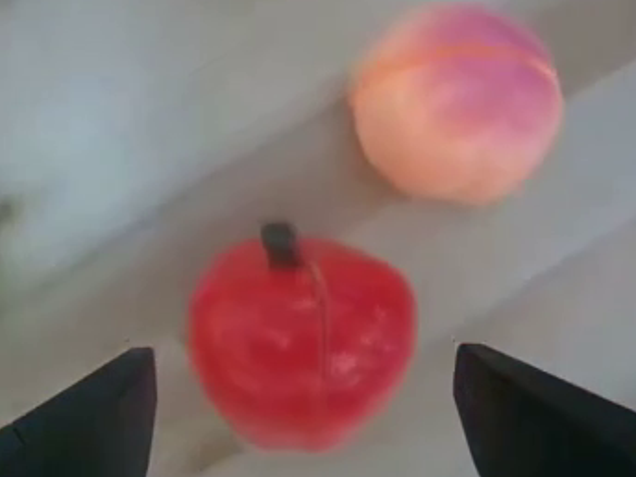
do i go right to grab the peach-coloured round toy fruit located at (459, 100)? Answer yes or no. yes
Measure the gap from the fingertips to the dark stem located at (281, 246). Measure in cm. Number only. 4.2
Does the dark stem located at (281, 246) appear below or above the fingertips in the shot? above
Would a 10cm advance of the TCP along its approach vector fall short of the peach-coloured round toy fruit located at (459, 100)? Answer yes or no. no
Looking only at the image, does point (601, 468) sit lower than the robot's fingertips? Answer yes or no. yes
